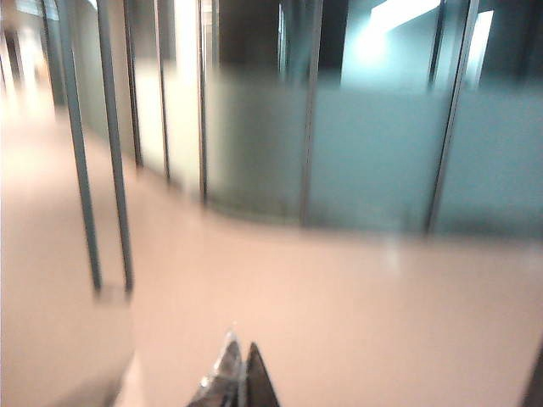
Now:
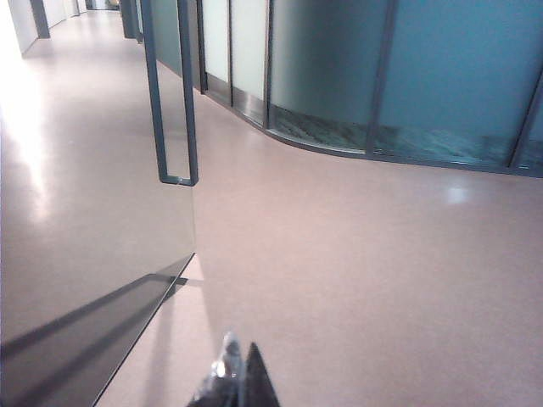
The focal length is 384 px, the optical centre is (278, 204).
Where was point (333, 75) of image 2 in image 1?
[264, 156]
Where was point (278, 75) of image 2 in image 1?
[214, 155]
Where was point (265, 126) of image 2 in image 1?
[203, 201]
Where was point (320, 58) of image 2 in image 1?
[252, 141]
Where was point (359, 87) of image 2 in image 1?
[289, 166]
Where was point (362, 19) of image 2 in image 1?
[287, 109]
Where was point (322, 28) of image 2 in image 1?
[252, 115]
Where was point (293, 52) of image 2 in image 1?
[226, 134]
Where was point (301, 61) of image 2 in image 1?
[235, 143]
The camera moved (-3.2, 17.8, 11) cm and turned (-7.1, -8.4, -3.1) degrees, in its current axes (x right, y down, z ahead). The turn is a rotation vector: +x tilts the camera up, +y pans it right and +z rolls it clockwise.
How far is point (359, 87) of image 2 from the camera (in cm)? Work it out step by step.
In image 1: (289, 166)
Lens distortion: small
Corrected for the turn = (289, 166) rotated by (7.1, 8.4, 3.1) degrees = (350, 118)
Disparity in y = 118 - 87 = 31 px
Pixels from centre = 118 - 204 = -86 px
Depth = (focal length × move down - pixels from centre × move ahead) / disparity = (384 × 17.8 - (-86) × 11) / 31 = (6835.2 - (-946)) / 31 = 7781.2 / 31 = 251.0 cm
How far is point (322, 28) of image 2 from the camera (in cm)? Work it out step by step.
In image 1: (252, 115)
Lens distortion: small
Corrected for the turn = (252, 115) rotated by (7.1, 8.4, 3.1) degrees = (315, 63)
Disparity in y = 63 - 28 = 35 px
Pixels from centre = 63 - 204 = -141 px
Depth = (focal length × move down - pixels from centre × move ahead) / disparity = (384 × 17.8 - (-141) × 11) / 35 = (6835.2 - (-1551)) / 35 = 8386.2 / 35 = 239.6 cm
